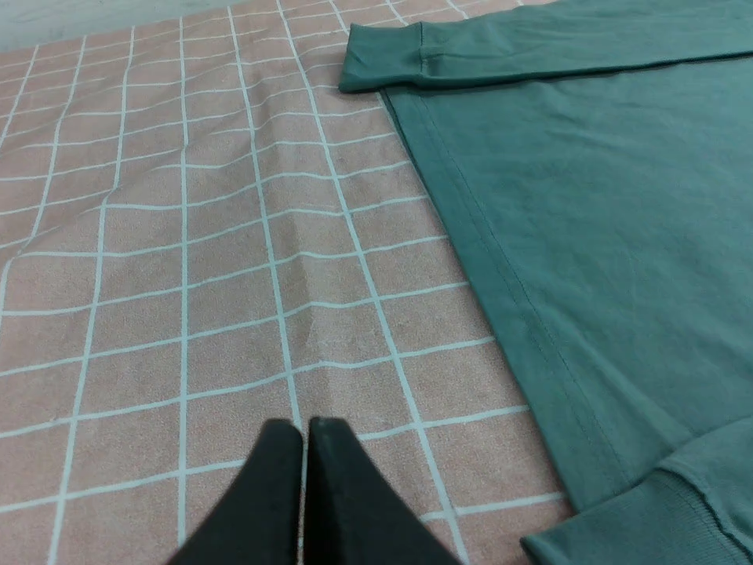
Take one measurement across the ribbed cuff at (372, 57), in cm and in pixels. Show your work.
True size ≈ 5.4 cm
Endpoints: (345, 58), (419, 57)
Size in the image = sqrt((419 - 345)^2 + (58 - 57)^2) = 74 px
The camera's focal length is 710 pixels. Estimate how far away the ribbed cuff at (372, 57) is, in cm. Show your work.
Distance = focal length * true size / size in the image = 710 * 5.4 / 74 = 51.8 cm
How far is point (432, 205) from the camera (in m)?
0.386
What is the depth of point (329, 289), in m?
0.345
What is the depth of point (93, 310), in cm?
36.3
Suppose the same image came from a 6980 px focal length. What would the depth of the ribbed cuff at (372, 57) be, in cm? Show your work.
Distance = focal length * true size / size in the image = 6980 * 5.4 / 74 = 509.4 cm
